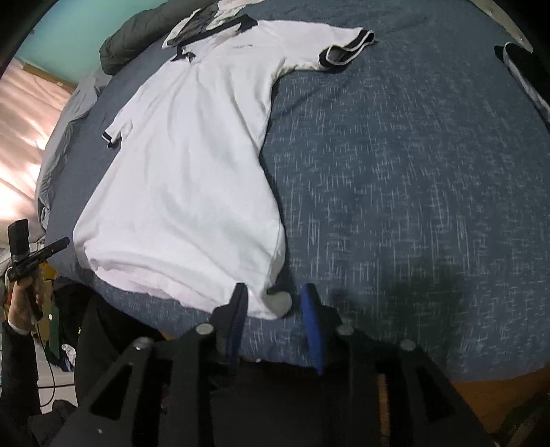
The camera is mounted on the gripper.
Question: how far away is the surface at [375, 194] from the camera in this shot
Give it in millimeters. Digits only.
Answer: 173

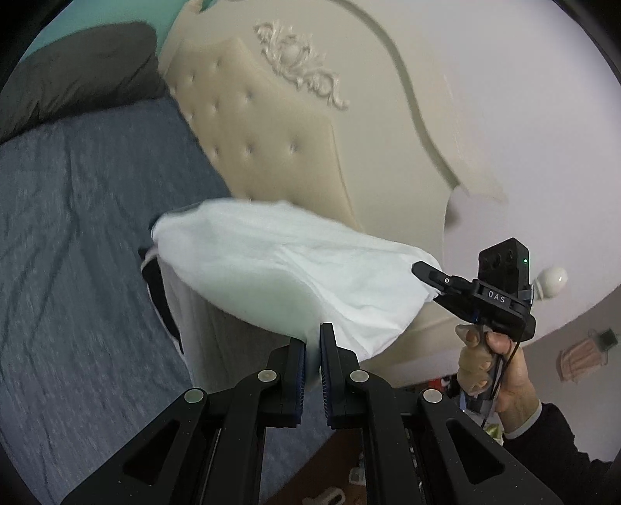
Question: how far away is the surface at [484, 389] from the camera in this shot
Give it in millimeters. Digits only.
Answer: 184

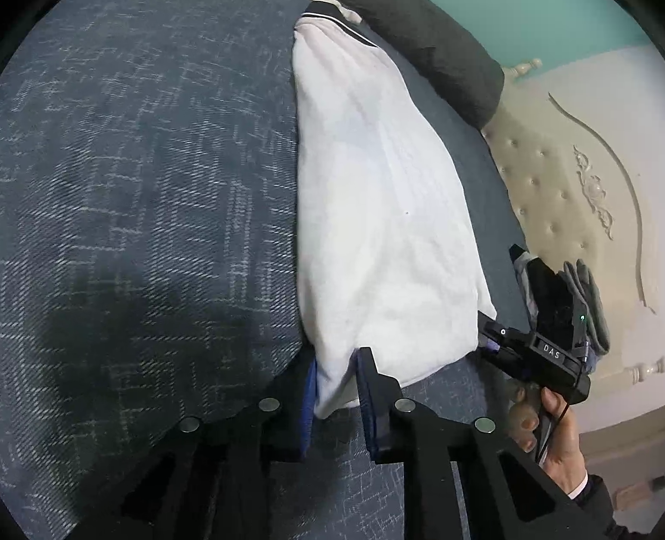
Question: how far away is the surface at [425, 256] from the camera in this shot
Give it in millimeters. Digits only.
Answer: 171

